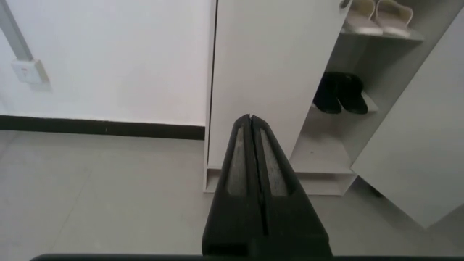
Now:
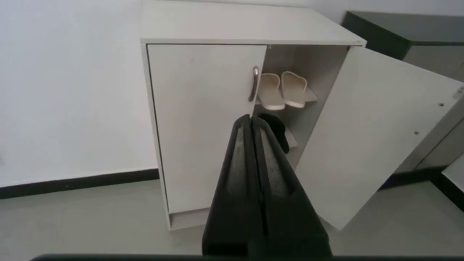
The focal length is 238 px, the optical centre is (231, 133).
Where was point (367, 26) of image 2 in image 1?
out of view
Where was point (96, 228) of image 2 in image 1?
[128, 177]
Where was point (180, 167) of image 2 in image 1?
[236, 96]
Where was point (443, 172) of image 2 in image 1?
out of view
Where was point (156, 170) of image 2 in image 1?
[203, 128]
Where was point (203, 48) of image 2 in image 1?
out of view
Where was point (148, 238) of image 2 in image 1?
[182, 198]
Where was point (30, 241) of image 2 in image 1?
[62, 176]
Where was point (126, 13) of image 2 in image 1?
out of view
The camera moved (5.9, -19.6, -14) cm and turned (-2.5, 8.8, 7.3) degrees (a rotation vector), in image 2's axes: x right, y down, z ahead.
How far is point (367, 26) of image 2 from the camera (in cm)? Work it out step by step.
Match in image 1: out of view, so can't triangulate
Depth: about 70.4 cm
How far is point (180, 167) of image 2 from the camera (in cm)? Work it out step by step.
Match in image 1: (236, 96)
Lens distortion: small
Corrected for the turn = (236, 96) rotated by (2.5, -8.8, -7.3) degrees = (194, 87)
Parallax in y = 87 - 167 = -80 px
Pixels from centre = 87 - 133 = -46 px
Depth = (focal length * move down - pixels from centre * move ahead) / parallax = (238 * (-19.6) - (-46) * (-14)) / (-80) = (-4664.8 - 644) / (-80) = -5308.8 / (-80) = 66.4 cm
